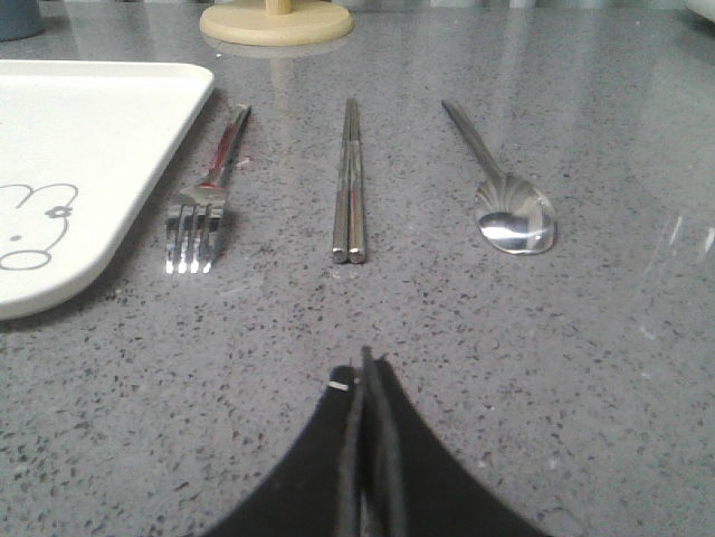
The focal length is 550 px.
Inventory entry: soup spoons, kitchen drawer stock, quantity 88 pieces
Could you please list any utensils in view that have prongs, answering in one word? Fork
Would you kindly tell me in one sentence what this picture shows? A fork, a pair of chopsticks and a spoon are laid out on a speckled grey surface beside a white tray with a cartoon face drawn on it.
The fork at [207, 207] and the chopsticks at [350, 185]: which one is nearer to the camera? fork
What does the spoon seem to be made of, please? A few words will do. Shiny silver metal
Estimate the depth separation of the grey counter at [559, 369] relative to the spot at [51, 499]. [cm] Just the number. 3.9
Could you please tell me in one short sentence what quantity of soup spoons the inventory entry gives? The entry gives a quantity of 88 pieces.
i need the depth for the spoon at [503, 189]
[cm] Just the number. 28.1
